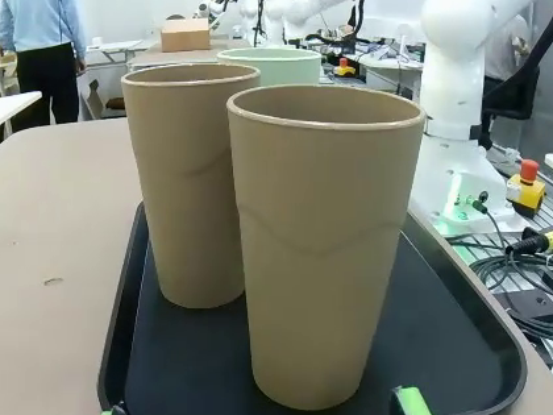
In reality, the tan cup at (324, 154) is 7 cm wide.
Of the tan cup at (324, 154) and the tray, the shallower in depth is the tan cup.
